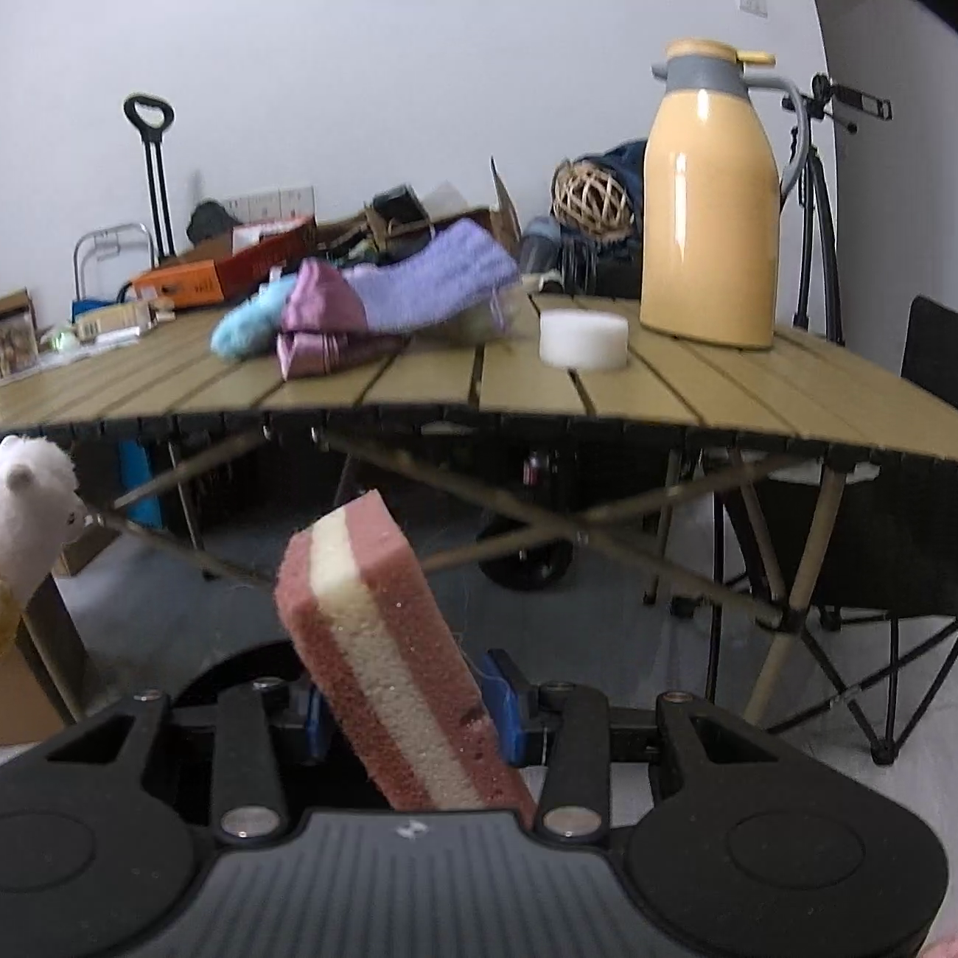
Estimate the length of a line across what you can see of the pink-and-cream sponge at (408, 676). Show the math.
Real span ≈ 2.8 cm
Endpoints: (334, 713), (460, 652)
Apparent span = √((460 - 334)² + (713 - 652)²) = 140 px
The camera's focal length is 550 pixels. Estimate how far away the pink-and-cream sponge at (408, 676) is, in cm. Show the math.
Distance = focal length × real span / apparent span = 550 × 2.8 / 140 = 11.0 cm
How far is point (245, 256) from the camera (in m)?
0.849
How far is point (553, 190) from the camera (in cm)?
106.1
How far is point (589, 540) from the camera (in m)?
0.373
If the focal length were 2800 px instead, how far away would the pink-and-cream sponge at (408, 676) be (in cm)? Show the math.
Distance = focal length × real span / apparent span = 2800 × 2.8 / 140 = 56.0 cm
